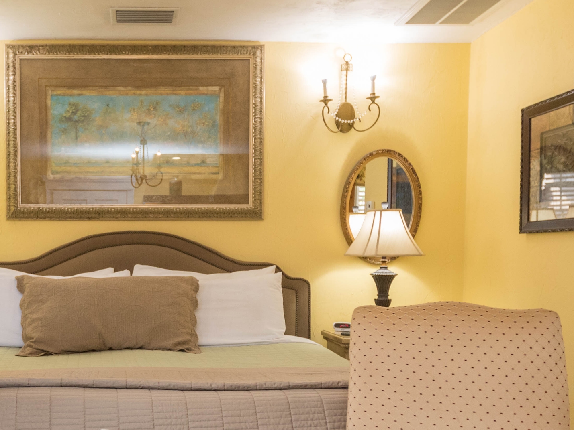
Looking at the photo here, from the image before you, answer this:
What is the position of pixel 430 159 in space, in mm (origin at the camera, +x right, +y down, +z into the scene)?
(825, -309, 4732)

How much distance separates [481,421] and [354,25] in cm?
301

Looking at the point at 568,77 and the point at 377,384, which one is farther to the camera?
the point at 568,77

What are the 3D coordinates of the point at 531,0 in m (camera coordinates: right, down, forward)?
(1.17, -1.04, 4.12)

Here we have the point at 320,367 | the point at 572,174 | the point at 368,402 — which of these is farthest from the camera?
the point at 572,174

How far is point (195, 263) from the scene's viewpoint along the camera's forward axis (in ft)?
13.8

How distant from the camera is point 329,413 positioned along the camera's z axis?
2.22 metres

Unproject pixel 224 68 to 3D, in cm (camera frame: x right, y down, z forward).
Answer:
(-40, -86, 445)

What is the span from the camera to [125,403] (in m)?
2.11

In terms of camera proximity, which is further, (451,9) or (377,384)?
(451,9)

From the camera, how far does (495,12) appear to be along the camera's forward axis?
4.30 meters

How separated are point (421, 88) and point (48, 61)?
2.25 m

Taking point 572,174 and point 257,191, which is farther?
point 257,191

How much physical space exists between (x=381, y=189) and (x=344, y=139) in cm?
38

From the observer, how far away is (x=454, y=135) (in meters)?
4.78

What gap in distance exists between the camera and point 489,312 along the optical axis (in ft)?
6.27

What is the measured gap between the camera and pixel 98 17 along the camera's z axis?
154 inches

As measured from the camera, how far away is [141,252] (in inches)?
164

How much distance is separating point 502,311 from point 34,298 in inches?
84.9

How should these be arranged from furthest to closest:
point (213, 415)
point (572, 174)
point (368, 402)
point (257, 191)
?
point (257, 191)
point (572, 174)
point (213, 415)
point (368, 402)

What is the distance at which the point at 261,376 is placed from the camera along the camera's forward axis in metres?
2.39

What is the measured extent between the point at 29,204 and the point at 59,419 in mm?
2397

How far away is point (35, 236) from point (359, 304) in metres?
2.05
